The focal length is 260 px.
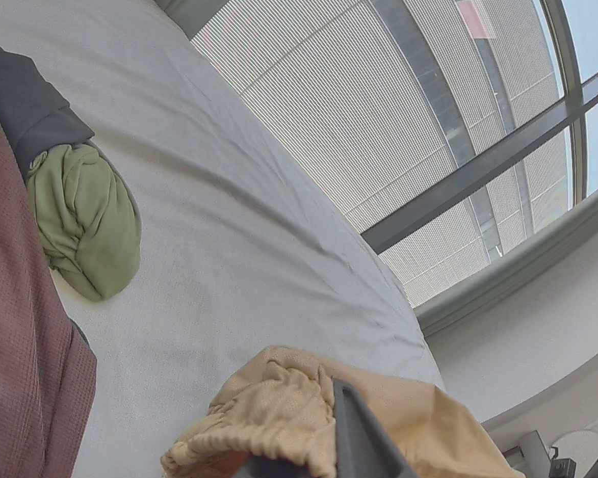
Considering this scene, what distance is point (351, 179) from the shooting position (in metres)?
1.352

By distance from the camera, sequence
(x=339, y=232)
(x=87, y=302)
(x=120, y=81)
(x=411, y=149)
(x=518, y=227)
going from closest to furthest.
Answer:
(x=87, y=302)
(x=120, y=81)
(x=339, y=232)
(x=411, y=149)
(x=518, y=227)

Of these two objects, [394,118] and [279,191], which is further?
[394,118]

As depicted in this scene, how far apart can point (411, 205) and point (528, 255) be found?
0.998 metres

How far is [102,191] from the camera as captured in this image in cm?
18.3

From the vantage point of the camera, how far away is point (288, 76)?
1.025 meters

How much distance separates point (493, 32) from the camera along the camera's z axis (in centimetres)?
89.4

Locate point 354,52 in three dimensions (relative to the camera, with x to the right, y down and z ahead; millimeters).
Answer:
(226, -802, 979)

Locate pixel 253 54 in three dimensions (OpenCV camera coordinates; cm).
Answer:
(-19.8, -75.9, 95.4)

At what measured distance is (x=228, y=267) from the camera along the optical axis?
333 mm

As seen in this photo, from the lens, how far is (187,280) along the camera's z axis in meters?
0.267

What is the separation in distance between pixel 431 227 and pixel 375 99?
79.6 centimetres

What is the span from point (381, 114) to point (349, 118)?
0.524 feet

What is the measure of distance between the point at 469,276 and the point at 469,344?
0.561m

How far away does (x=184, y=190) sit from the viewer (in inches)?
13.46

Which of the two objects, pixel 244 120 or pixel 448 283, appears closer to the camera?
pixel 244 120

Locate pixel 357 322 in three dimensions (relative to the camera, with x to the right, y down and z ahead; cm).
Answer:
(13.3, 19.3, 58.6)

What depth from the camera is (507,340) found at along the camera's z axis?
1.542m

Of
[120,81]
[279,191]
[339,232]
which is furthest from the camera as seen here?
[339,232]

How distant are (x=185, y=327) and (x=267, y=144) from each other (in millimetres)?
732

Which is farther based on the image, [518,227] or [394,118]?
[518,227]

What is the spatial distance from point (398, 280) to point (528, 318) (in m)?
1.143

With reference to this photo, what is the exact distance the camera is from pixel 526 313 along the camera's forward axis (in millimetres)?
1541
